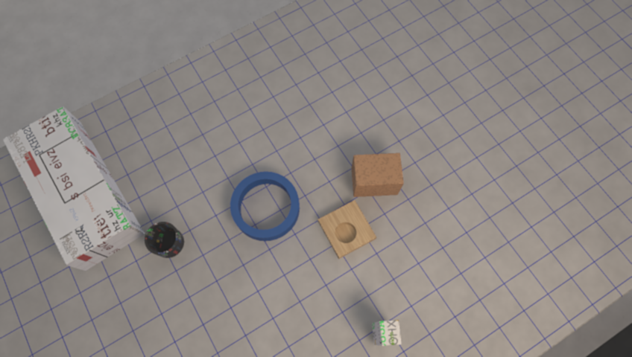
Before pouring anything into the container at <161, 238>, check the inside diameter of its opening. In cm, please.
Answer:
4
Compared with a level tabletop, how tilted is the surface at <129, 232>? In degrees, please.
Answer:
90
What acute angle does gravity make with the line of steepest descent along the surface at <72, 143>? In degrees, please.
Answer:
90
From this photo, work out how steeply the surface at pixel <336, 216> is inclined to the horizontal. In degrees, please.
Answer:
0
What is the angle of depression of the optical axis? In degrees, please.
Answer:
71
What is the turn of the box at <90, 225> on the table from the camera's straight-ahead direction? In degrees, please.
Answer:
33
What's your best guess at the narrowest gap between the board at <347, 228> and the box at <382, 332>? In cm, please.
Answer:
10
